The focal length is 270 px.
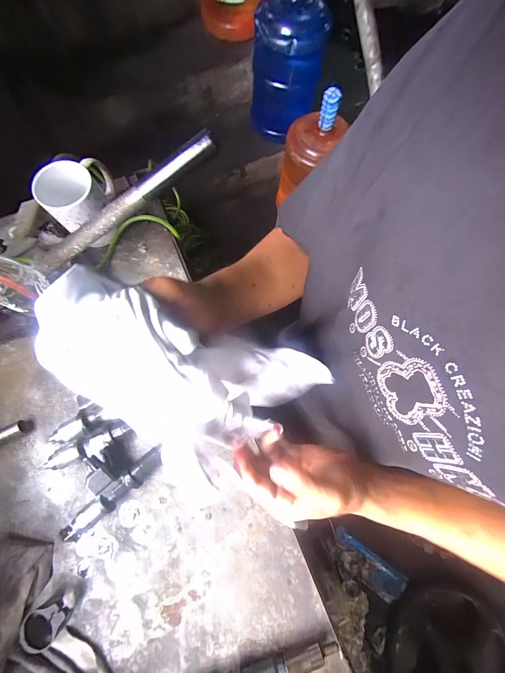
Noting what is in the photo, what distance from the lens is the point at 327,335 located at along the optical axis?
0.990 feet

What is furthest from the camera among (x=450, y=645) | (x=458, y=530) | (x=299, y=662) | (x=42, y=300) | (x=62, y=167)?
(x=450, y=645)

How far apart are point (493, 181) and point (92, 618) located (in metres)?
0.57

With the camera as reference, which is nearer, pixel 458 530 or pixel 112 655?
pixel 458 530

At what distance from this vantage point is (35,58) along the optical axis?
0.89 meters

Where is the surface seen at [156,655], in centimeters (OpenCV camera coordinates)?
(-11.5, 38.4, 32.5)

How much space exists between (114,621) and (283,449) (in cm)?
30.4

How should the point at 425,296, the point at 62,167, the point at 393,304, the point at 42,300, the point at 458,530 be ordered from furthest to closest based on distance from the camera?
the point at 62,167 > the point at 458,530 > the point at 393,304 > the point at 425,296 > the point at 42,300

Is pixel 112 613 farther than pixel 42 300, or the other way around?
pixel 112 613

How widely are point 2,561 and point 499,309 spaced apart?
0.55 metres

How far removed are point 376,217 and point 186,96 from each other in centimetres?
128.7

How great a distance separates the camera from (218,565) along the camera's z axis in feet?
1.13

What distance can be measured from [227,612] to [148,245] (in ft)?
1.76

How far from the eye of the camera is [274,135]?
3.775 ft

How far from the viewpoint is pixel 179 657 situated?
32.5 cm

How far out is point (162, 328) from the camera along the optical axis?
0.16 metres

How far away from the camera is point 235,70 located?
41.53 inches

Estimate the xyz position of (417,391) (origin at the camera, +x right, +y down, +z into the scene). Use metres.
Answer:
(0.119, 0.040, 0.195)

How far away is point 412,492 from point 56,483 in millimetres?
443

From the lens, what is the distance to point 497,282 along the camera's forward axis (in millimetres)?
135

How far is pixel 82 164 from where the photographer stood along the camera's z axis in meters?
0.40

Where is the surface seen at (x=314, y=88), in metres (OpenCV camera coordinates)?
(0.238, -0.956, 1.040)

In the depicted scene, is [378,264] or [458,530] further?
[458,530]
